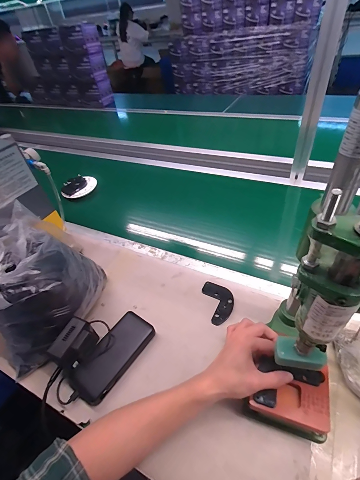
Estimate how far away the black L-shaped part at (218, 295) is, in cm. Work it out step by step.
Edge pixels: (207, 281), (221, 324)
Physical size ≈ 9.6 cm
Apparent size = √((221 − 207)² + (324 − 281)²) = 45 px
Focal length ≈ 250 px
Depth = focal length × physical size / apparent size = 250 × 9.6 / 45 = 53.3 cm
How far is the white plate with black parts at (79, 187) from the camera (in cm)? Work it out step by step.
Edge pixels: (62, 196), (95, 178)
Physical size ≈ 13.8 cm
Apparent size = √((95 − 62)² + (196 − 178)²) = 38 px
Depth = focal length × physical size / apparent size = 250 × 13.8 / 38 = 90.8 cm
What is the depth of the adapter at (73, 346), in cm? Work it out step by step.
Edge pixels: (90, 324), (57, 366)
Physical size ≈ 9.6 cm
Apparent size = √((90 − 57)² + (366 − 324)²) = 53 px
Depth = focal length × physical size / apparent size = 250 × 9.6 / 53 = 45.3 cm
